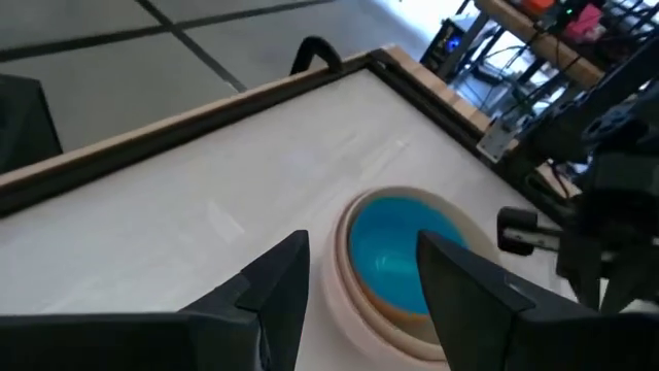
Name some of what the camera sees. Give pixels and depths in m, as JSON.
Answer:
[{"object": "bright blue bowl", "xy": [396, 247], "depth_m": 0.333}]

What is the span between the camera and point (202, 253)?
337 millimetres

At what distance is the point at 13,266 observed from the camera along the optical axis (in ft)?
0.873

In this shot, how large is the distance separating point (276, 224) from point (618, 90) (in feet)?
1.764

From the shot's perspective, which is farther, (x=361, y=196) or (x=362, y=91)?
(x=362, y=91)

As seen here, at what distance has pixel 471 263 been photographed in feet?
0.261

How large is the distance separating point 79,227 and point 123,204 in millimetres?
41

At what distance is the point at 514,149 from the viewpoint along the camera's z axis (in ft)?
2.072

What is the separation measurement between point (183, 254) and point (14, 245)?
130mm

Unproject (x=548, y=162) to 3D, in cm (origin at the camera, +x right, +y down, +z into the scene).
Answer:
(40.2, -4.9, 61.5)

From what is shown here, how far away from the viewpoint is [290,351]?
8.2 centimetres

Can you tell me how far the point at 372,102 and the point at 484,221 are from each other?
0.302 m

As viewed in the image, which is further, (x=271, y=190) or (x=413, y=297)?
(x=271, y=190)

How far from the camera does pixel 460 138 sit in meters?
0.678

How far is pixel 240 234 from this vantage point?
366 millimetres

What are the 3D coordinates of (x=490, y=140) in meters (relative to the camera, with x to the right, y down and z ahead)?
(0.320, -0.097, 0.671)

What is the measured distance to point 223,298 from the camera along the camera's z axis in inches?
2.50

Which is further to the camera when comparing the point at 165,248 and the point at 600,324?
the point at 165,248
